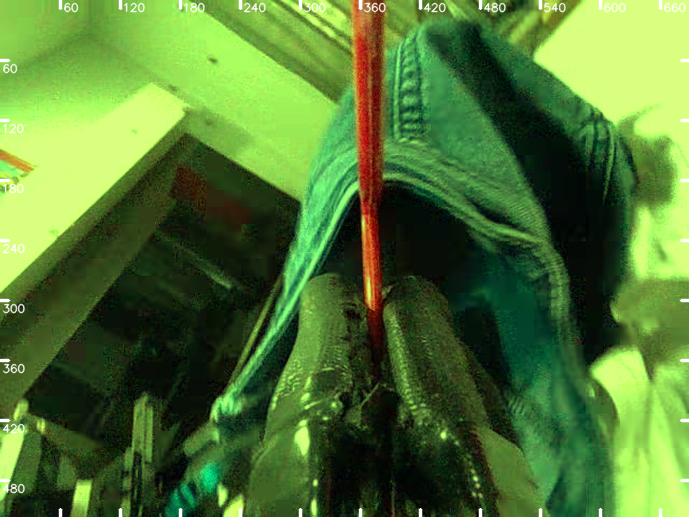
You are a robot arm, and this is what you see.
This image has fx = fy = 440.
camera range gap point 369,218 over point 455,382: 1.0 in
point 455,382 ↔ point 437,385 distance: 0.1 in
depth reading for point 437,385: 2.4 in
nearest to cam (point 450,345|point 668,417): Point 450,345
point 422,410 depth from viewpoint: 2.3 in
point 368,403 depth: 2.4 in
